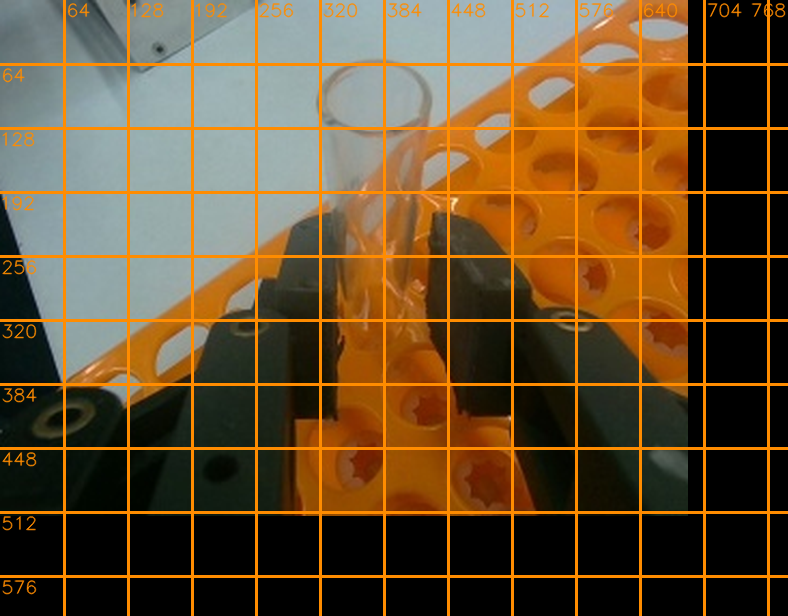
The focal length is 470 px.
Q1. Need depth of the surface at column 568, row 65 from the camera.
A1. roughly 14.9 centimeters

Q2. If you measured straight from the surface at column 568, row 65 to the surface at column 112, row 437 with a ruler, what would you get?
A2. roughly 16.1 centimeters

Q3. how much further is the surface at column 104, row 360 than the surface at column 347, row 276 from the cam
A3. roughly 3.9 centimeters

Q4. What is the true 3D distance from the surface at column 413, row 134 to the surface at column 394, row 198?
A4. roughly 1.2 centimeters

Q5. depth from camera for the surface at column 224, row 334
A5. roughly 7.2 centimeters

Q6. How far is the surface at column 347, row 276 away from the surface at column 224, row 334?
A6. roughly 2.8 centimeters

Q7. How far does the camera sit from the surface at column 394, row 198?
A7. roughly 7.8 centimeters

